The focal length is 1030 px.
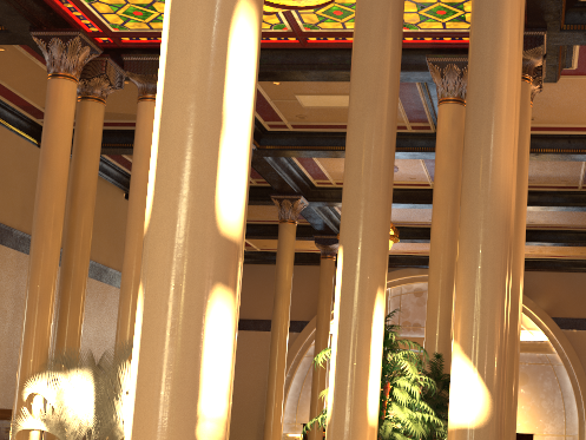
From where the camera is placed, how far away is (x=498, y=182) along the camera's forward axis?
22.4ft

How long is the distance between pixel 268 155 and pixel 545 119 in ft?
16.1

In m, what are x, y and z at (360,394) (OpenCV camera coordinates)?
(0.47, 1.16, 6.74)

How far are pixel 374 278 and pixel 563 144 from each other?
10.6 meters

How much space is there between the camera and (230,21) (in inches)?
147

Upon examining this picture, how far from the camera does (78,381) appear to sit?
12709mm

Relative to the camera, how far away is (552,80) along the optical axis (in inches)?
527

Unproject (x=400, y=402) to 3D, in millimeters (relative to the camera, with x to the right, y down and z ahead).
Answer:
(848, 1406, 7769)

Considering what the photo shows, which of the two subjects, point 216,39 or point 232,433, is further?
point 232,433

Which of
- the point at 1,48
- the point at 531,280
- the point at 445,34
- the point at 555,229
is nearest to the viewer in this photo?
the point at 445,34

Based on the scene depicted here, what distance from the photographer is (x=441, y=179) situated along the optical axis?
12.7 metres

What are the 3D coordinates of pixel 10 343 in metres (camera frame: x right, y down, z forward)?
(-4.68, 2.12, 17.92)

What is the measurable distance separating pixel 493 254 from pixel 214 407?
11.9 feet

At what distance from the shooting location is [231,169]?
3664mm

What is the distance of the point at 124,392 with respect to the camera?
1273 centimetres

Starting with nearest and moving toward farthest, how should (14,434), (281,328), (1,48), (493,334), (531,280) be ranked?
1. (493,334)
2. (14,434)
3. (1,48)
4. (281,328)
5. (531,280)

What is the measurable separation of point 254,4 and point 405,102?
1207cm

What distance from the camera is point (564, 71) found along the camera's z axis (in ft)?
45.5

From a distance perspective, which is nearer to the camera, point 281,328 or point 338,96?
point 338,96

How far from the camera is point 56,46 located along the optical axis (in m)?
13.3

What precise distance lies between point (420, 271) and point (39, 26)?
17235mm

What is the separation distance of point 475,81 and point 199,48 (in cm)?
370
